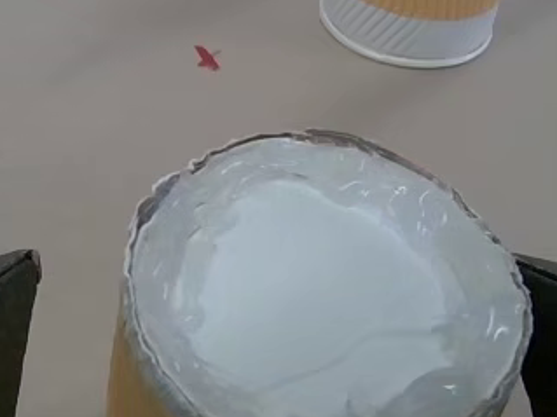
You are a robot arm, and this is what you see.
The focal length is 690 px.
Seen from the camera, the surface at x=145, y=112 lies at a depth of 225 millimetres.
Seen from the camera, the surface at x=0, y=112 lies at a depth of 217 millimetres.
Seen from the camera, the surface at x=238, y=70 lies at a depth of 247 millimetres.
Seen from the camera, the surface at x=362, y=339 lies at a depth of 79 millimetres.
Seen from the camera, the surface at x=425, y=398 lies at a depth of 75 millimetres.
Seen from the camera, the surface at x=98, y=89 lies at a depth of 231 millimetres.
